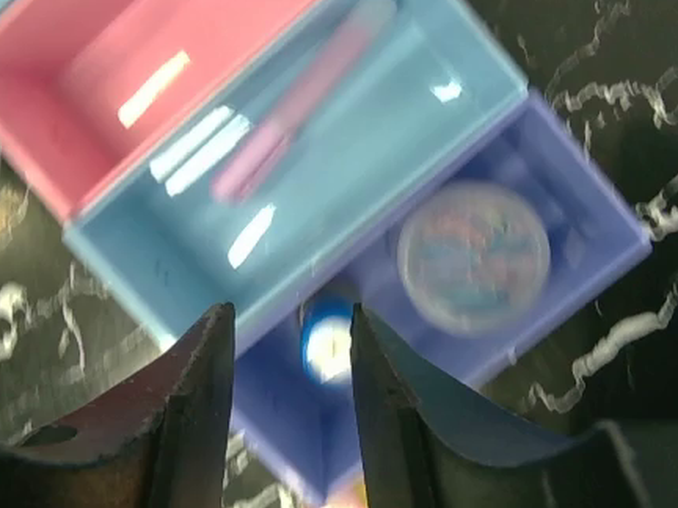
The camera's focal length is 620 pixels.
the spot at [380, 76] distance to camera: 289 millimeters
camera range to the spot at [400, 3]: 274 millimeters
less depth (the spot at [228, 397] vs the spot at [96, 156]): The spot at [228, 397]
